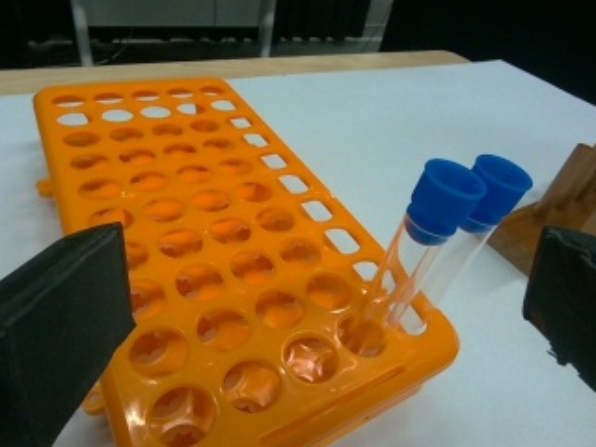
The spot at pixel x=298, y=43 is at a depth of 2419 mm.
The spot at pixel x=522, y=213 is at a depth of 293 mm.
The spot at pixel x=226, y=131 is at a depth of 240 mm.
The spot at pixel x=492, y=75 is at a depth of 576 mm.
